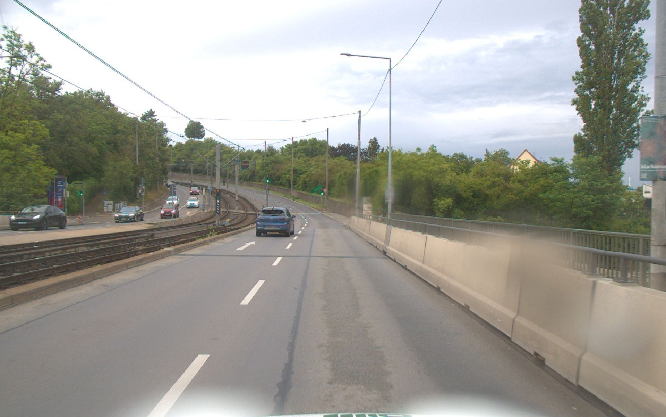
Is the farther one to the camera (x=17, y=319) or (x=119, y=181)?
(x=119, y=181)

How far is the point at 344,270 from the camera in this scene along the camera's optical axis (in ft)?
44.0

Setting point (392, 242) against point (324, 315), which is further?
point (392, 242)

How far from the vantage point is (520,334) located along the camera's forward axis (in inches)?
256

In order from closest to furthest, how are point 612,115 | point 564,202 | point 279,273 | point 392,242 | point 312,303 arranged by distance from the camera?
point 312,303 → point 279,273 → point 392,242 → point 564,202 → point 612,115

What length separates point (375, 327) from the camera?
7.08 m

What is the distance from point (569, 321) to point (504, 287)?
1879 millimetres

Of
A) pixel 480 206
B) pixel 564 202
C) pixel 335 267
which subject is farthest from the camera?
pixel 480 206

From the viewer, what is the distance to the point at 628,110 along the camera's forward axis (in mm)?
53806

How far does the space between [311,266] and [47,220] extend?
28.1m

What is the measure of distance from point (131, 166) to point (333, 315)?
74182mm

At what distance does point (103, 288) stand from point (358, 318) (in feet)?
17.2

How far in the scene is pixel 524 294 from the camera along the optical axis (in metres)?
6.65

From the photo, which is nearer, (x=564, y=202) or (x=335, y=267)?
(x=335, y=267)

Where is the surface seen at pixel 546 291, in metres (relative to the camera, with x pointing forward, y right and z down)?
(5.97, 2.22, 0.87)

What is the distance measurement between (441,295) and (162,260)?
8629 mm

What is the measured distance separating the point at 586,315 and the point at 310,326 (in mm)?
3311

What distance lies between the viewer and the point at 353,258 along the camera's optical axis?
16658 mm

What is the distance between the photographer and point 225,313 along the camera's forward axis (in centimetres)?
800

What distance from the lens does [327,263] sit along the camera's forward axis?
14949mm

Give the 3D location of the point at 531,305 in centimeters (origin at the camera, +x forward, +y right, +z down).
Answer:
(642, 221, 110)

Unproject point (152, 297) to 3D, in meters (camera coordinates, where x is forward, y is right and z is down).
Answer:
(9.24, -3.07, 1.46)

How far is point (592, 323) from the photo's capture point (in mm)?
5005
